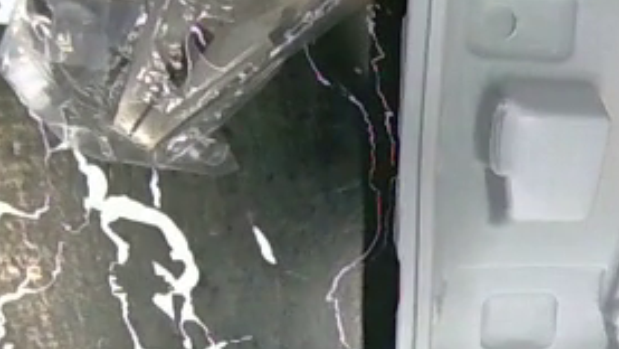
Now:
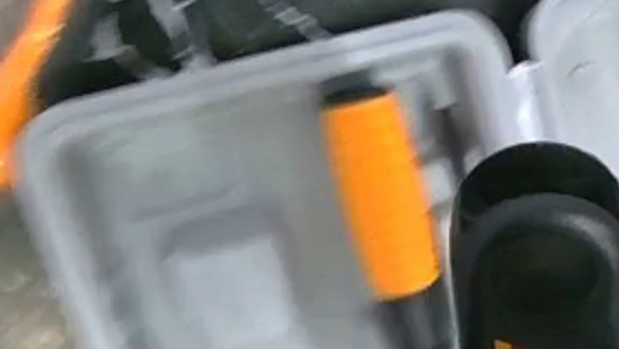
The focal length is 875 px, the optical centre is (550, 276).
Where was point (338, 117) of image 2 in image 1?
out of view
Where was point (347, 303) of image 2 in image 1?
out of view
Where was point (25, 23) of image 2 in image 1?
out of view
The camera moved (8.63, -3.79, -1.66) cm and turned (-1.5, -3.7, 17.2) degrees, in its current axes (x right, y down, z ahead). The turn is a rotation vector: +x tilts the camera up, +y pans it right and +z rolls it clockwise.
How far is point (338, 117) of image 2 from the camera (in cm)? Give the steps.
In image 1: out of view, so can't triangulate
Depth by eye ≈ 22.2 cm
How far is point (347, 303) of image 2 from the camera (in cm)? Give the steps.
In image 1: out of view, so can't triangulate
Depth by eye ≈ 24.7 cm
